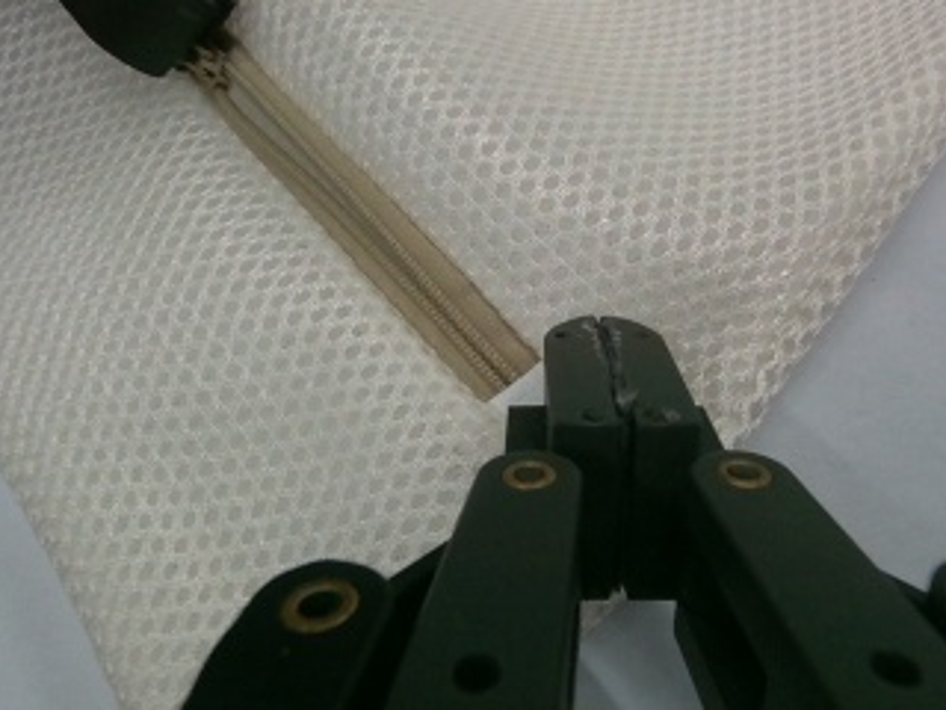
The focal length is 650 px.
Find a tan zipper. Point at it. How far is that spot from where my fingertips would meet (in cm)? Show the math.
Where the fingertips would meet: at (611, 391), depth ≈ 11.2 cm
Tan zipper: at (441, 303), depth ≈ 10.3 cm
Forward = object depth - fingertip depth = 10.3 - 11.2 = -0.9 cm
Right of the fingertips ≈ -2.8 cm
Down from the fingertips ≈ -1.5 cm
Straight-line distance = sqrt(forward^2 + right^2 + down^2) = sqrt((-0.9)^2 + (-2.8)^2 + (-1.5)^2) = 3.3 cm
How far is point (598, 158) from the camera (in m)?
0.121
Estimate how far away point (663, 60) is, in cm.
12.8
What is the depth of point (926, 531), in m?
0.098
